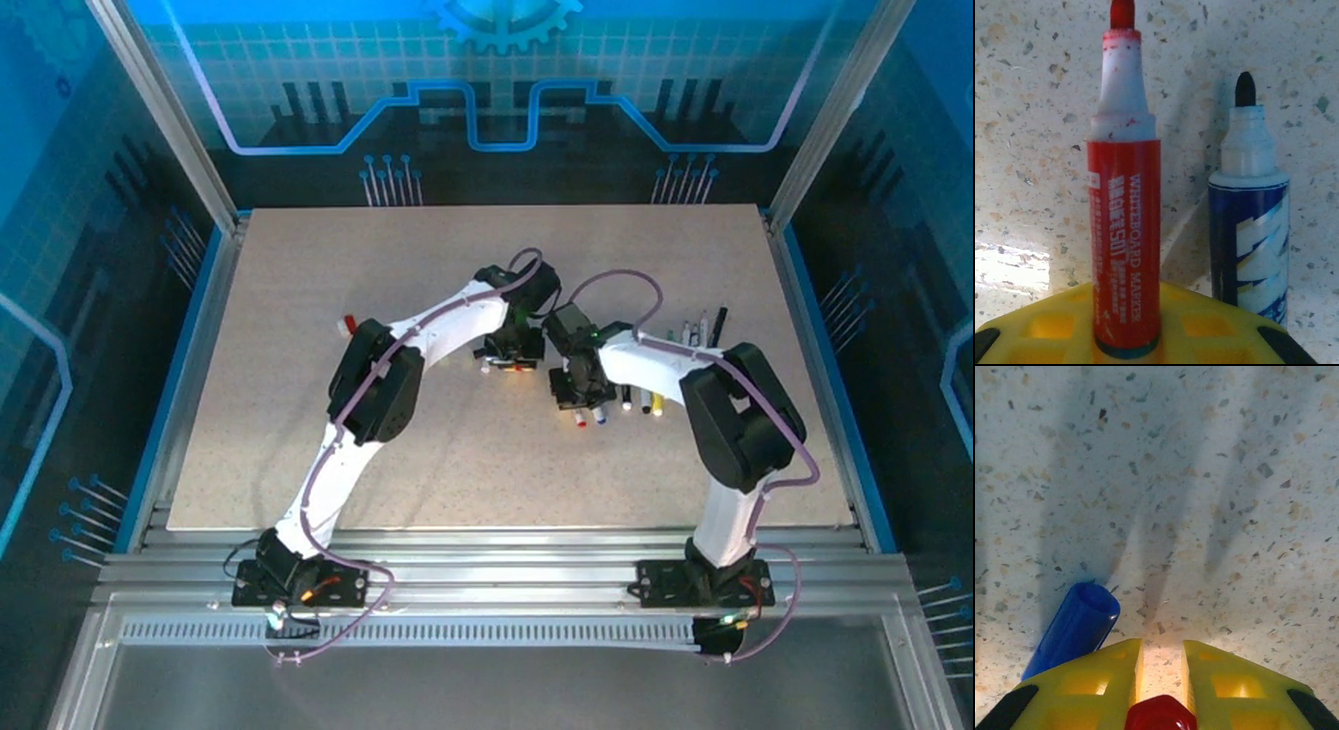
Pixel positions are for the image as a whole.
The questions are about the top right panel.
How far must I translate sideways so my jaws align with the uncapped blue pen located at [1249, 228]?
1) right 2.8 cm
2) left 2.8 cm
1
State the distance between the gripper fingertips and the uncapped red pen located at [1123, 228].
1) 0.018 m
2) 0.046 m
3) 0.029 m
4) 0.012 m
2
